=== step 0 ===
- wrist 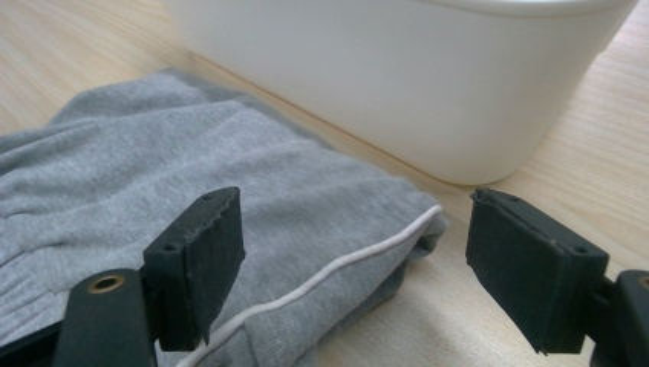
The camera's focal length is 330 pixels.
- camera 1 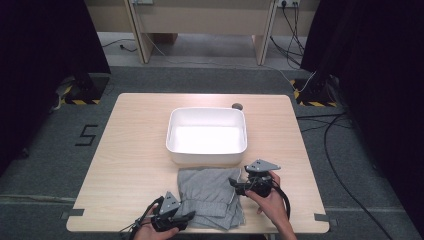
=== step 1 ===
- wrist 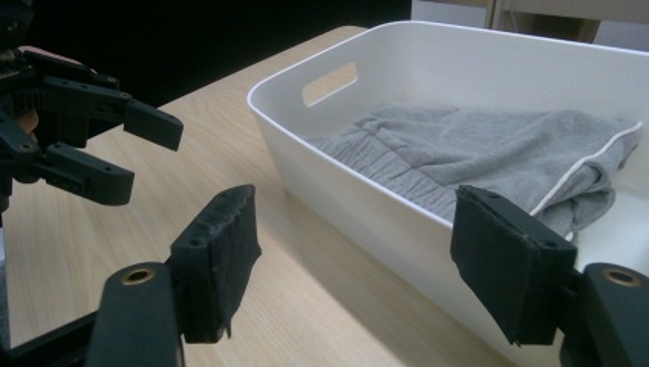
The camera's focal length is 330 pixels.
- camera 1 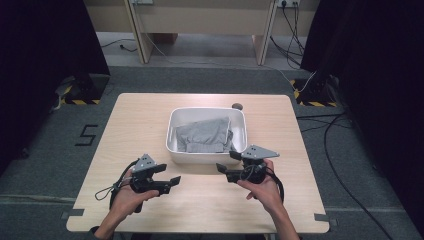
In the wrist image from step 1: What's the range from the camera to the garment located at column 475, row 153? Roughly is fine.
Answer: 10 in
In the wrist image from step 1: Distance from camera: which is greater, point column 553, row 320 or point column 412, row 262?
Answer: Point column 412, row 262
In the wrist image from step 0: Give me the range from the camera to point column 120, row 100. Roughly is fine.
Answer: 8 in
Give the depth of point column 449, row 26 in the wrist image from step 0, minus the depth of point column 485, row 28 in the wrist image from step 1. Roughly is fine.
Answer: -56 in
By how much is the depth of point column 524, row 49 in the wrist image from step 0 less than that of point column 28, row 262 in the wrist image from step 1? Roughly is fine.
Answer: 8 in
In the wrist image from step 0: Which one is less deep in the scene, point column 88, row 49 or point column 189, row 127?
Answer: Point column 189, row 127
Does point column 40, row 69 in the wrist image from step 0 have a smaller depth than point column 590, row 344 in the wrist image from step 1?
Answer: No
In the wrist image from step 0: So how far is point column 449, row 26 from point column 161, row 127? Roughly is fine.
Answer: 6 in
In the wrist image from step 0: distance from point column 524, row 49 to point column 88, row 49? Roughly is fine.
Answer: 13 in
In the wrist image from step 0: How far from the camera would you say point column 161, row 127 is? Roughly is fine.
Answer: 8 in
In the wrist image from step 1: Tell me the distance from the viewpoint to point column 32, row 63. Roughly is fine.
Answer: 8 in
